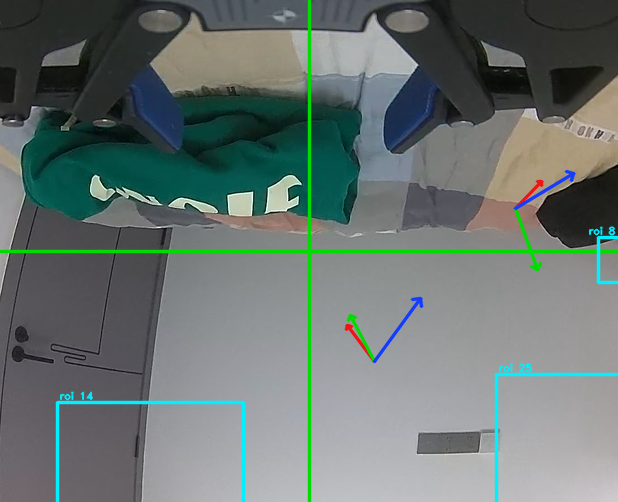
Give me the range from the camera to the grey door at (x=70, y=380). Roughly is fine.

1331 mm

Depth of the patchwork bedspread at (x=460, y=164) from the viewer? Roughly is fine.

652 mm

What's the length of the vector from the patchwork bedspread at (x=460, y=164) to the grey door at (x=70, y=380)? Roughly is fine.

1470 mm

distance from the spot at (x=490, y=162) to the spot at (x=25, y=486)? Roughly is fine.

1630 mm

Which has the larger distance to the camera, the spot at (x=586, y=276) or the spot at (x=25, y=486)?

the spot at (x=586, y=276)

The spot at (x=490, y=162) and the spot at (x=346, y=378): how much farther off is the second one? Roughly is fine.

1052 mm

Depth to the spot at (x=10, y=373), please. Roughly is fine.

1057 mm

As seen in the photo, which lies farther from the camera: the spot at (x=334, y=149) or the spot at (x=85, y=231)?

the spot at (x=85, y=231)

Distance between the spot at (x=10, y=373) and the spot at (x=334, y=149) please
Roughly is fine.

1248 mm

